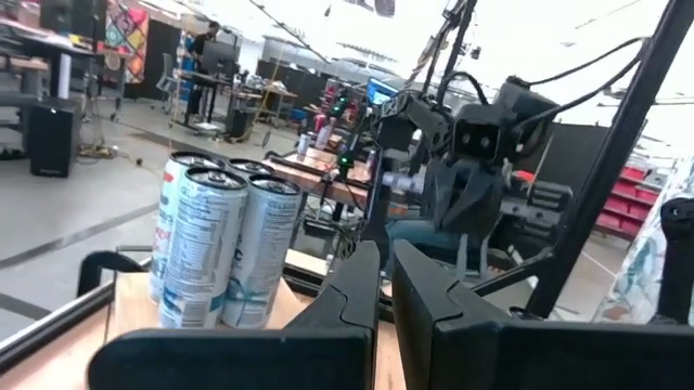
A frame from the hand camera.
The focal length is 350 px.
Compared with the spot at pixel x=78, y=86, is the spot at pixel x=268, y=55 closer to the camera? no
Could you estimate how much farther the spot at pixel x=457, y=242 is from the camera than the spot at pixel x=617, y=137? Subtracting the depth of the spot at pixel x=617, y=137 from that of the spot at pixel x=457, y=242 gives 1.44 m.
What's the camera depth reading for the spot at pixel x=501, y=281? The spot at pixel x=501, y=281 appears at a camera distance of 0.68 m.
